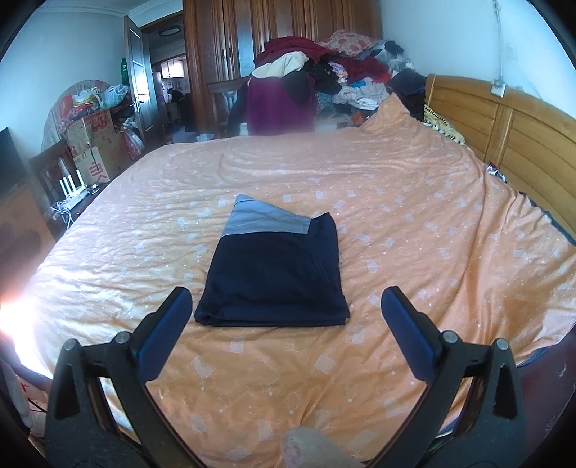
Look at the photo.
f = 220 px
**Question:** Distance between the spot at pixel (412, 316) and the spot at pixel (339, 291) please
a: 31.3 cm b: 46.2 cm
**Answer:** a

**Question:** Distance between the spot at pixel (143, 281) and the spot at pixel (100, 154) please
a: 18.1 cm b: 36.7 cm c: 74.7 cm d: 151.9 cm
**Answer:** d

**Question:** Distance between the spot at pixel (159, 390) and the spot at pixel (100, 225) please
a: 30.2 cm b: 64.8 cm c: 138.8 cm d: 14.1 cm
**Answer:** b

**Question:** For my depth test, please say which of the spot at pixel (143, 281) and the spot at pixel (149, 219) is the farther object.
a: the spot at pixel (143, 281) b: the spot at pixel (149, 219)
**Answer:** b

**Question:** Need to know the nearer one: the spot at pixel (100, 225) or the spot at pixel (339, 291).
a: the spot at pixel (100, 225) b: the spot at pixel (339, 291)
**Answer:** b

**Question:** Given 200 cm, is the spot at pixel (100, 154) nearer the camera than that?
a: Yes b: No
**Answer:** a

